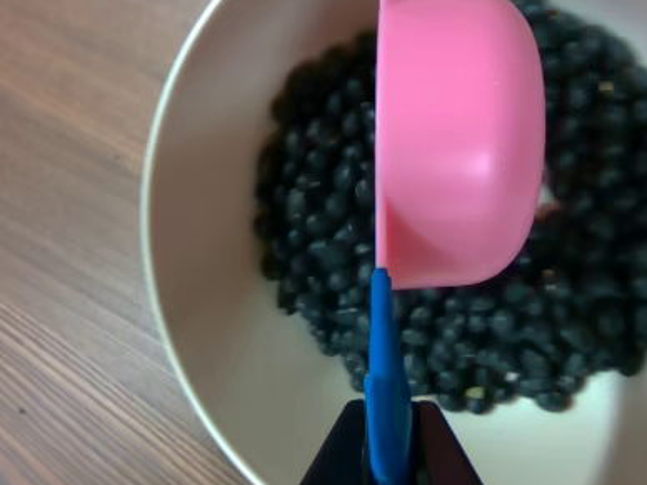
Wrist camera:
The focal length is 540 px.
[INFO] estimated depth of point column 277, row 165: 7.2 in.
[INFO] point column 52, row 200 depth: 13.2 in.
[INFO] spatial distance point column 37, row 250 to point column 346, row 342: 9.5 in.
